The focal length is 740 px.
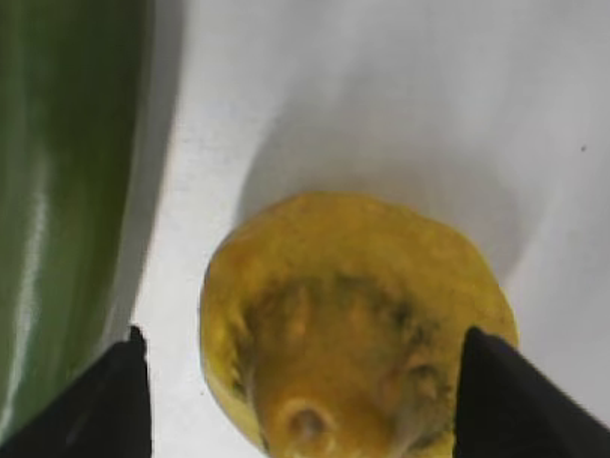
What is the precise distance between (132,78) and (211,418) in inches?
4.14

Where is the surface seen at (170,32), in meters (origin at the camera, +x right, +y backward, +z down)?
(-0.032, -0.177, -0.047)

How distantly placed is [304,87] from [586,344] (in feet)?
0.34

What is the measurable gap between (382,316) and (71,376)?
85mm

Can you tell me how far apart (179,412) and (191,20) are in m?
0.11

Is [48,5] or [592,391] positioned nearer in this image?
[48,5]

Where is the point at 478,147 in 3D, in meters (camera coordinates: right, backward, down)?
(0.043, -0.182, -0.020)

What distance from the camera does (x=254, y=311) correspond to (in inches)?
5.28

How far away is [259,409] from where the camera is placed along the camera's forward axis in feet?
0.38

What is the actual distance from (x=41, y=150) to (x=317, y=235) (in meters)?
0.06

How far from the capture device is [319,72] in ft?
0.58

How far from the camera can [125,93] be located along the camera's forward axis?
0.510ft

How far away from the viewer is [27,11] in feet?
0.47

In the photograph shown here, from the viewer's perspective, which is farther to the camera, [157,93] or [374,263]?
[157,93]

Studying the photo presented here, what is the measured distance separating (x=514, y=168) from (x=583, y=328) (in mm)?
49

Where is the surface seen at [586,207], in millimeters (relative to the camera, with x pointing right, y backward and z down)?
(71, -186, -5)

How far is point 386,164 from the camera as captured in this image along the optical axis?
185mm

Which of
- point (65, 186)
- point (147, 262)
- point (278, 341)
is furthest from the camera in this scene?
point (147, 262)

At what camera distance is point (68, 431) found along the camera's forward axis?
88 mm

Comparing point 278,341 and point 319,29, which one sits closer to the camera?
point 278,341

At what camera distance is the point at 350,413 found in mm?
107

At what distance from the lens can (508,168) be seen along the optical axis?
18.4 centimetres

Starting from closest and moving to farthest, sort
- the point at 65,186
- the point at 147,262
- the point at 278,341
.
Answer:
the point at 278,341 < the point at 65,186 < the point at 147,262
